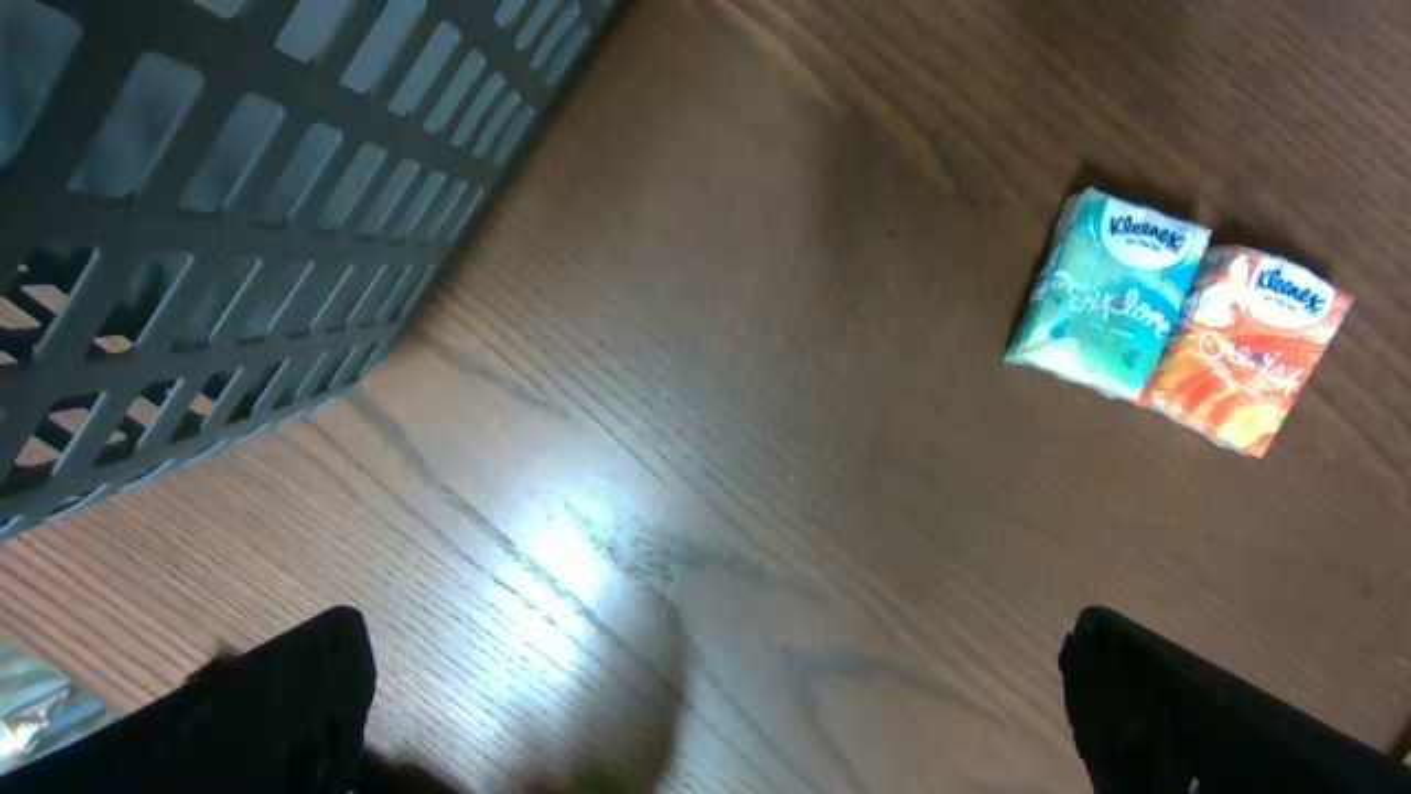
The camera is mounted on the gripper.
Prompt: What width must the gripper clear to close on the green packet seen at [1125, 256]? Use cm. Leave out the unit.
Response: 5.5

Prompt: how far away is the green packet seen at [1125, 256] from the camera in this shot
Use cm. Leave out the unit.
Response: 28.1

